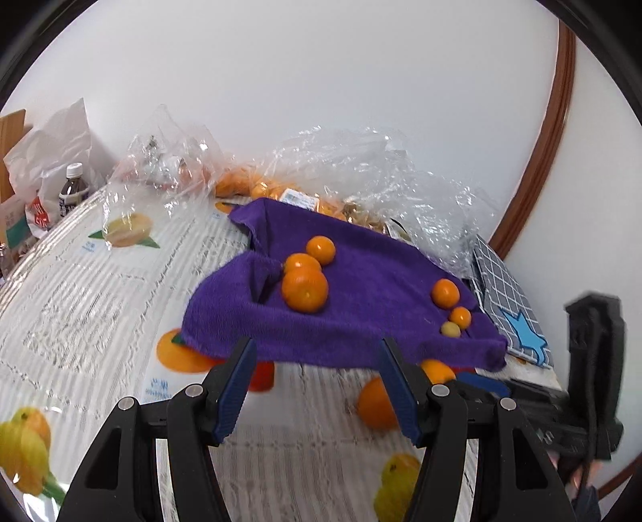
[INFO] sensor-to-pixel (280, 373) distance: 16.4 cm
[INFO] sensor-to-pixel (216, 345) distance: 15.0 cm
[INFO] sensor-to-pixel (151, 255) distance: 19.8 cm
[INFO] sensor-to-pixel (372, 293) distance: 28.6 cm
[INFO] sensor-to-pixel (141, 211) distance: 22.0 cm
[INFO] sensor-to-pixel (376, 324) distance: 24.3 cm
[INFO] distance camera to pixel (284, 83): 35.2 cm
